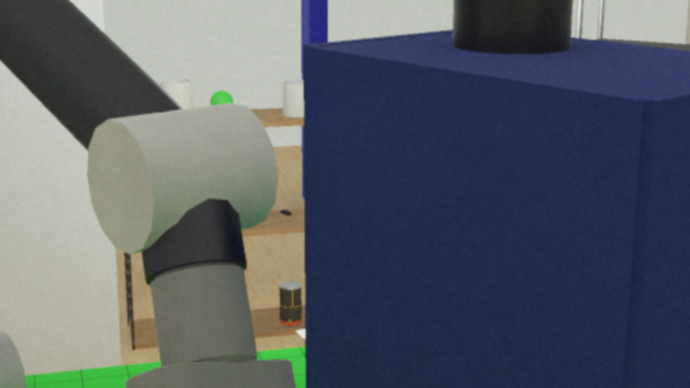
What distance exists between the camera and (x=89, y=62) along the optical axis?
0.79 metres

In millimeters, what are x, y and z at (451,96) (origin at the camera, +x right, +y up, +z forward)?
(73, 67, 770)

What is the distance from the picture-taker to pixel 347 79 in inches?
33.49

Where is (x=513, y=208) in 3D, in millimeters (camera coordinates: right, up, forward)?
(112, -9, 743)

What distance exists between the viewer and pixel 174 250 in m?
0.73

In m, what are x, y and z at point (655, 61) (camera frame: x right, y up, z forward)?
(0.224, 0.096, 0.810)

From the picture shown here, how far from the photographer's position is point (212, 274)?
0.73 m

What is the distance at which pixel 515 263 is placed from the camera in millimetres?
750

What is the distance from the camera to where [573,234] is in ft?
2.32

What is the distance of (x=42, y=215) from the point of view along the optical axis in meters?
2.72

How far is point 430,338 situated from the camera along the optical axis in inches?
32.59

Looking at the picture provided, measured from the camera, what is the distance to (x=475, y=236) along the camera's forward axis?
2.542 feet
